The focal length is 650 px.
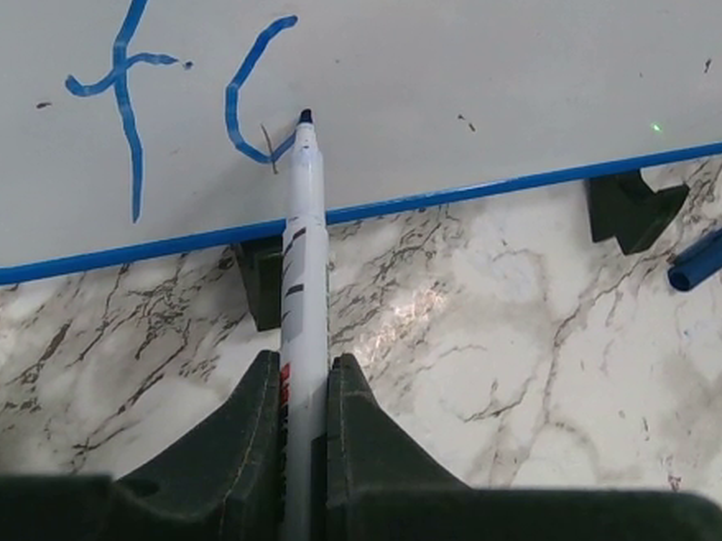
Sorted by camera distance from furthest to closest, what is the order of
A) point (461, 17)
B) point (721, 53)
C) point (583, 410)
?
1. point (583, 410)
2. point (721, 53)
3. point (461, 17)

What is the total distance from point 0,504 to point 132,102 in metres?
0.117

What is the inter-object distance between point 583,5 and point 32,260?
15.2 centimetres

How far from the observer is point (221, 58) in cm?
13.5

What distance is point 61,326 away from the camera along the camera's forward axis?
0.589ft

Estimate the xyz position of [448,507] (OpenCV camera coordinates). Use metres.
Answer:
(0.005, 0.013, 0.034)

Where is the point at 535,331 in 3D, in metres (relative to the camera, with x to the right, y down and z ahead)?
(0.067, 0.023, 0.249)

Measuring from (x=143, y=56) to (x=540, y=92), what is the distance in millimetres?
108

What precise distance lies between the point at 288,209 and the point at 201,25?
0.135ft

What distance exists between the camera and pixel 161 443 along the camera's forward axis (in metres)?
0.190

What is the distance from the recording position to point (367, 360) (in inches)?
8.62

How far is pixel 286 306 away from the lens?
13.0 cm

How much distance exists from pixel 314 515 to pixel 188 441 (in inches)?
0.99

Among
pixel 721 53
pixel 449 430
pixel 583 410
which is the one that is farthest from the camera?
pixel 583 410

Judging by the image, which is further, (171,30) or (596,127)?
(596,127)

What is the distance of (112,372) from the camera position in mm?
185

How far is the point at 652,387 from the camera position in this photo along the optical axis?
272mm

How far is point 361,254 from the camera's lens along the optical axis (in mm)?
220

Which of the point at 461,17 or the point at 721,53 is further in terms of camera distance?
the point at 721,53

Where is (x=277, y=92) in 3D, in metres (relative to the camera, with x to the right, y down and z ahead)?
(-0.019, -0.041, 0.148)

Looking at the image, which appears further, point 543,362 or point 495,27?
point 543,362

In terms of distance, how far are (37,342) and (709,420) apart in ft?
0.892

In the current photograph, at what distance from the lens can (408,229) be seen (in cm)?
22.8
